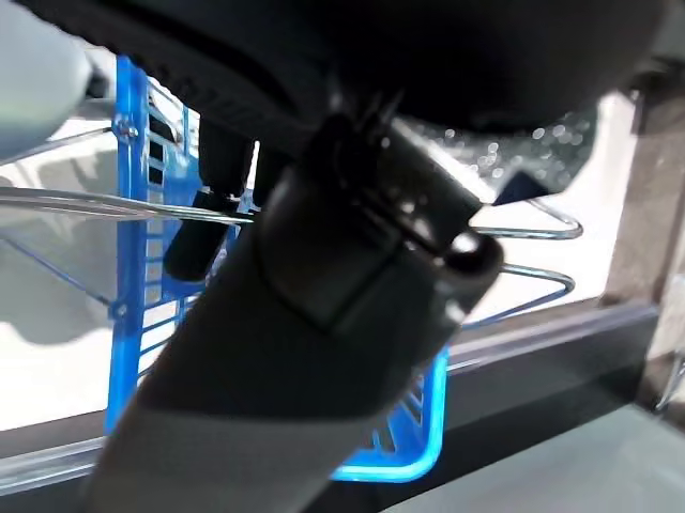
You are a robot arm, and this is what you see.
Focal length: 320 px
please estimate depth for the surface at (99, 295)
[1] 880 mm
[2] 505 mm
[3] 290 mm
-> 2
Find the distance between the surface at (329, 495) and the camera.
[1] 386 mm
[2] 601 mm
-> 2
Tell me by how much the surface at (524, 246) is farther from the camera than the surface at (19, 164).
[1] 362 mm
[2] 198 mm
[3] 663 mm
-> 1
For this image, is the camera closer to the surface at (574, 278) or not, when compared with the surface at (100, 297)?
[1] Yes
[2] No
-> 2
